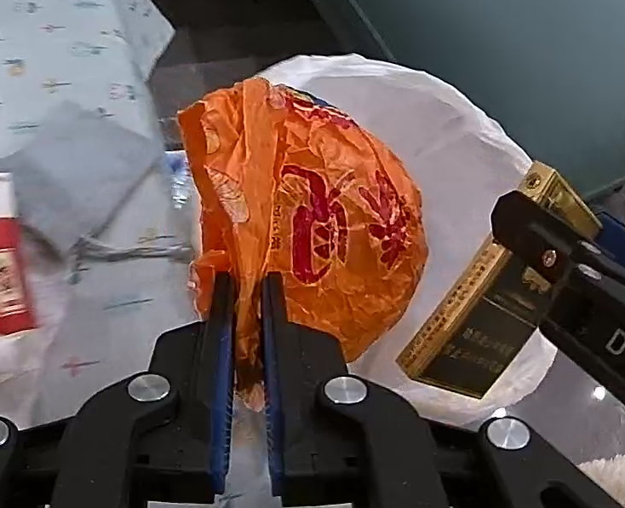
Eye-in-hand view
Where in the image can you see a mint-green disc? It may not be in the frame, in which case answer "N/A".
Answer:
N/A
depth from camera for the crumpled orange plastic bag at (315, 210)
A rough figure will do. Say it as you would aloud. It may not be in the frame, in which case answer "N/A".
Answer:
One hundred forty-one millimetres
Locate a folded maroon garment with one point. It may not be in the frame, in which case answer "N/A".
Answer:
N/A
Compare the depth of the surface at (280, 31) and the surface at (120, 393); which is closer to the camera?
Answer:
The surface at (120, 393)
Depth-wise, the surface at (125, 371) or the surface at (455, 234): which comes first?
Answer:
The surface at (125, 371)
